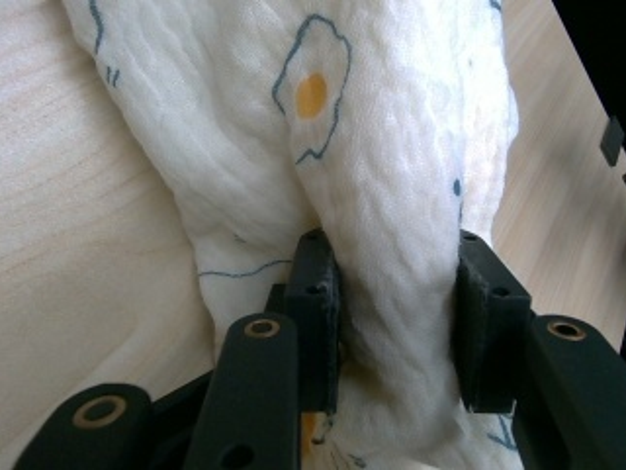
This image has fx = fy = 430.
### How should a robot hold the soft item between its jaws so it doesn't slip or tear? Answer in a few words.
Grip a gathered fold firmly, without yanking.

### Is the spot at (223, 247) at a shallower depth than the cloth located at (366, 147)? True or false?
false

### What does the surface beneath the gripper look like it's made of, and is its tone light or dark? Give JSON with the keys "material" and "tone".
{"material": "wood", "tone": "light"}

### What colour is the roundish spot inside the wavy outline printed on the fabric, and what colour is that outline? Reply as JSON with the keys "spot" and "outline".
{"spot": "orange-yellow", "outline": "blue"}

